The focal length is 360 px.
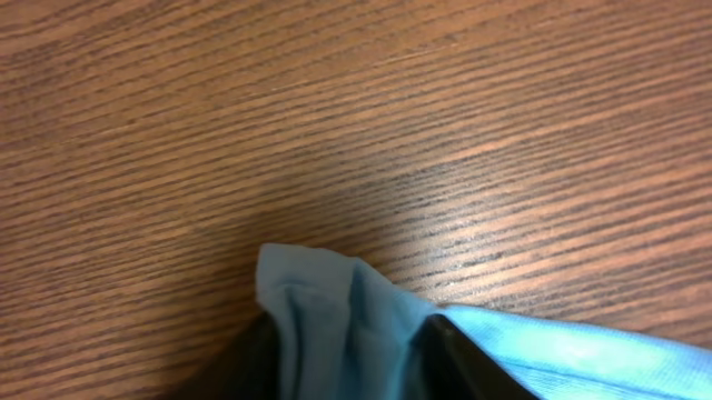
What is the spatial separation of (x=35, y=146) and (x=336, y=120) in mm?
102

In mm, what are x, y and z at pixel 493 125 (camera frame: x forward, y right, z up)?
(113, 42, 24)

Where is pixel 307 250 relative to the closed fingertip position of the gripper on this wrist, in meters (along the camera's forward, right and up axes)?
(0.012, -0.014, 0.019)

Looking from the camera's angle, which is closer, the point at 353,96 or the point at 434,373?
the point at 434,373

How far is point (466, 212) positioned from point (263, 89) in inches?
3.01

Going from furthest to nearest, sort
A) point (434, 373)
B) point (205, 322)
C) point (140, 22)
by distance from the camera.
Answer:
1. point (140, 22)
2. point (205, 322)
3. point (434, 373)

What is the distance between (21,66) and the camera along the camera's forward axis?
0.127 m

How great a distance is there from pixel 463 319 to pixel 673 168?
0.256ft

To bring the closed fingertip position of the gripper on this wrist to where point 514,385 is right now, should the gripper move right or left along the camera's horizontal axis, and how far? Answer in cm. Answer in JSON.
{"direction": "right", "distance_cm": 2.7}

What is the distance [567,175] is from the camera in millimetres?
108

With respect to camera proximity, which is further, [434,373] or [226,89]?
[226,89]

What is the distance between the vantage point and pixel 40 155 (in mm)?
119

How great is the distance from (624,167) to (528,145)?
0.029 metres

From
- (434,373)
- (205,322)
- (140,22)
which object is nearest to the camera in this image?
(434,373)

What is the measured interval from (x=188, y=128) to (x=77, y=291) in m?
0.061

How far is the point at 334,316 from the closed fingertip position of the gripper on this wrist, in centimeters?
0.6

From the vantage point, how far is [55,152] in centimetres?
11.9

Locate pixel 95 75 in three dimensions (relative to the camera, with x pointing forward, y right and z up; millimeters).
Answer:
(124, -91, 44)

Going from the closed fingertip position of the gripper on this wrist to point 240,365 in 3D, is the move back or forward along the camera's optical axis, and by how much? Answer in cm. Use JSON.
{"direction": "back", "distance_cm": 3.0}

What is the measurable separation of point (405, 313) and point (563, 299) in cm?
4.5

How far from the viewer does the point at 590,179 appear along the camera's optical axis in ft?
0.354

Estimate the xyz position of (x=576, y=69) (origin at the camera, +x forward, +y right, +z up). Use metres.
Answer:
(0.115, 0.070, 0.042)

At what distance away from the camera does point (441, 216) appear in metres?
0.108

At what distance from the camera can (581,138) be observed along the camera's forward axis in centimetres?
11.0

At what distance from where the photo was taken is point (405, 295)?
0.103 meters

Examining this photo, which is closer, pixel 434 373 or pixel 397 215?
pixel 434 373

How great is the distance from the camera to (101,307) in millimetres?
109
